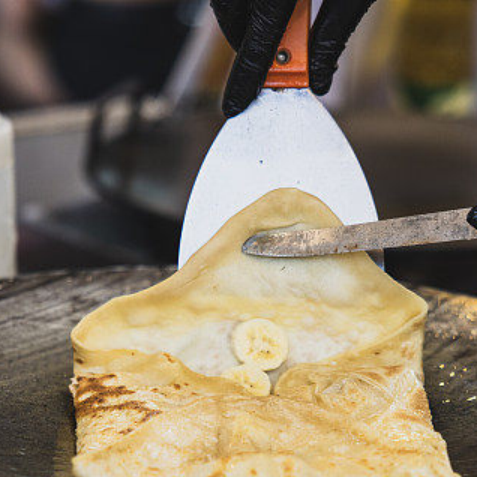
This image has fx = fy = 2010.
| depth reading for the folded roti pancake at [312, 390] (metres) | 1.10 |
